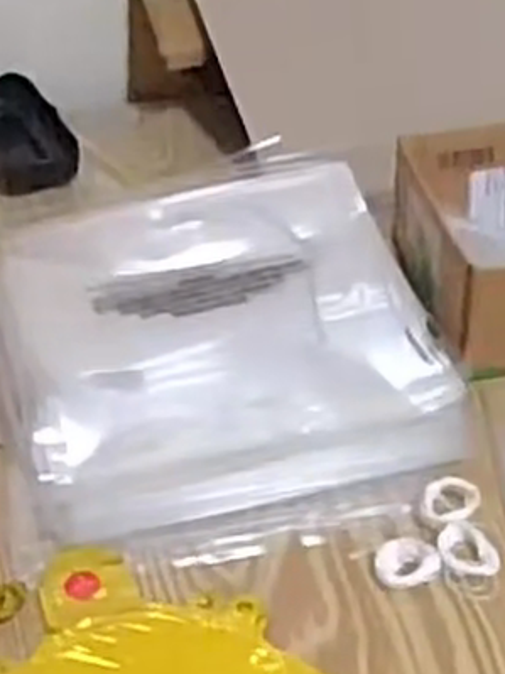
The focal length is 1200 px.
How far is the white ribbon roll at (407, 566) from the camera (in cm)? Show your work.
Edges: (372, 563), (441, 563)
Real size: about 3.0 cm
Size in pixels = 441 - 372 = 69 px
Distance from the camera = focal length * real size / size in pixels = 1200 * 3.0 / 69 = 52.2 cm
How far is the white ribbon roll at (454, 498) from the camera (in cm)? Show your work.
Edges: (419, 502), (481, 502)
Real size: about 2.8 cm
Size in pixels = 481 - 419 = 62 px
Distance from the camera = focal length * real size / size in pixels = 1200 * 2.8 / 62 = 54.2 cm
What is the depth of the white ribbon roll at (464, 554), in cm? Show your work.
Edges: (437, 550), (497, 550)
Real size: about 2.6 cm
Size in pixels = 497 - 437 = 60 px
Distance from the camera = focal length * real size / size in pixels = 1200 * 2.6 / 60 = 52.0 cm
